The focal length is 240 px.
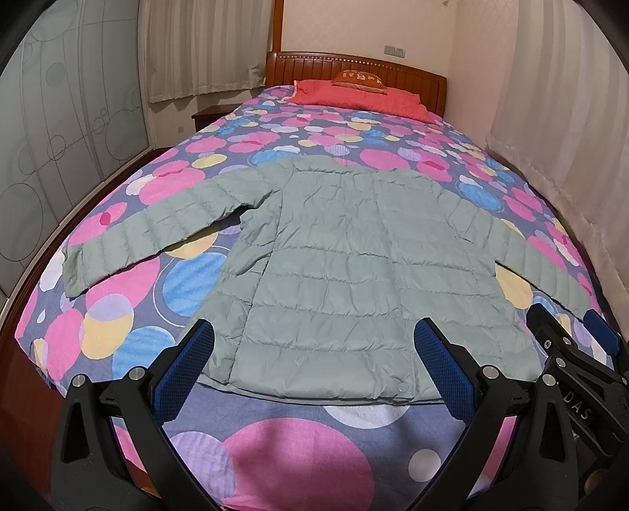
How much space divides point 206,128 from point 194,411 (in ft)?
3.349

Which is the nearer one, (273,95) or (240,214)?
(240,214)

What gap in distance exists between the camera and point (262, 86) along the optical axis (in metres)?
1.611

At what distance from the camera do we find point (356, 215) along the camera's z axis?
407mm

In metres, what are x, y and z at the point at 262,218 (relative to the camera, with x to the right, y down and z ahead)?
(-0.081, -0.054, 0.362)

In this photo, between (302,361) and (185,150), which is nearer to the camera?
(302,361)

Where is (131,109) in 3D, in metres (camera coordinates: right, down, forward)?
(-1.743, -1.370, 1.475)

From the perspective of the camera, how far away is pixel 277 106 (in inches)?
47.49

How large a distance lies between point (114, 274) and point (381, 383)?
1.336 ft

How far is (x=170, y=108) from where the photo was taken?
1.718 metres

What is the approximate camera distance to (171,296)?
11.08 inches

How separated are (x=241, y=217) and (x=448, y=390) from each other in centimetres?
35.7

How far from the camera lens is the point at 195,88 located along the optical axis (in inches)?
59.18

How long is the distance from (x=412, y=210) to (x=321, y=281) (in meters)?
0.265

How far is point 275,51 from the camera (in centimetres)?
140.4

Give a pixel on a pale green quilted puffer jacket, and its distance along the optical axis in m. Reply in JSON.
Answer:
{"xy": [346, 252], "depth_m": 0.341}

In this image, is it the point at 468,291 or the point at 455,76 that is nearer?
the point at 468,291

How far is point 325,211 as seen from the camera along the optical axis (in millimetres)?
402
